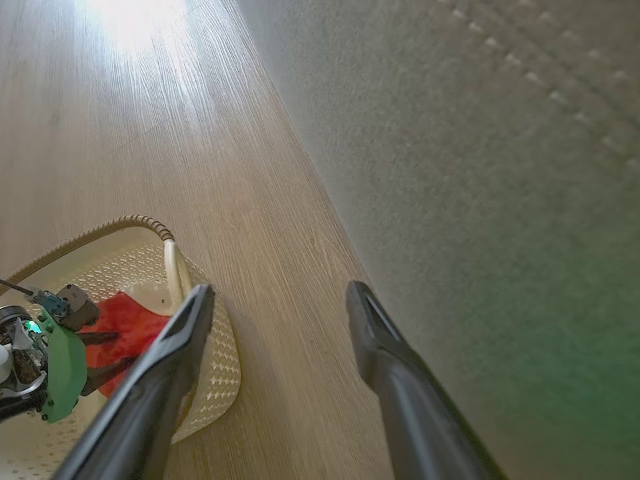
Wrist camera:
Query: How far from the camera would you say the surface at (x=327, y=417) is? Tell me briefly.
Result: Around 0.35 metres.
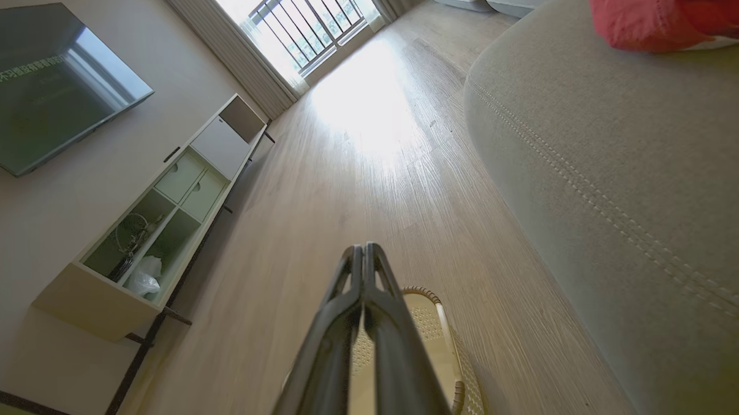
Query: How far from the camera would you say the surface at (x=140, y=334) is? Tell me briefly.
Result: Around 1.38 metres.
